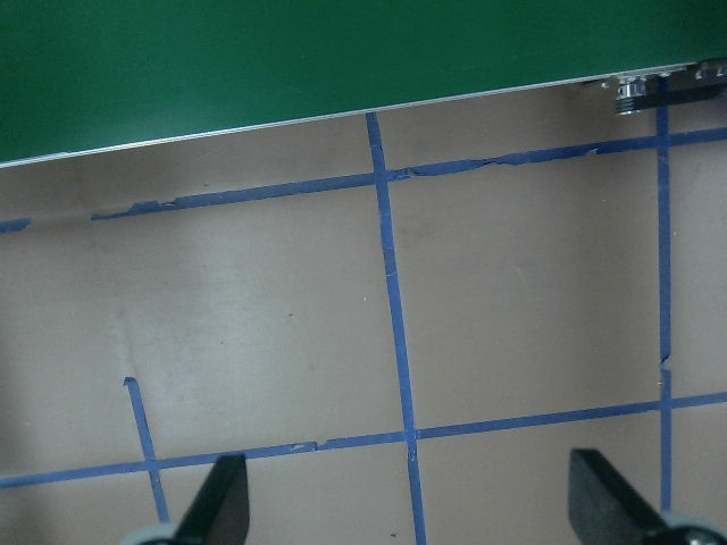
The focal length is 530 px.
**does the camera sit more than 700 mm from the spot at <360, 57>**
No.

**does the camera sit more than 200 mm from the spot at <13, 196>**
Yes.

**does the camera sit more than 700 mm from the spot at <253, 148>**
No.

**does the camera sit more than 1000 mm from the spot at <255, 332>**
No.

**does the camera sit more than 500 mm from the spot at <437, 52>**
No.

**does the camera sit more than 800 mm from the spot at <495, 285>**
No.

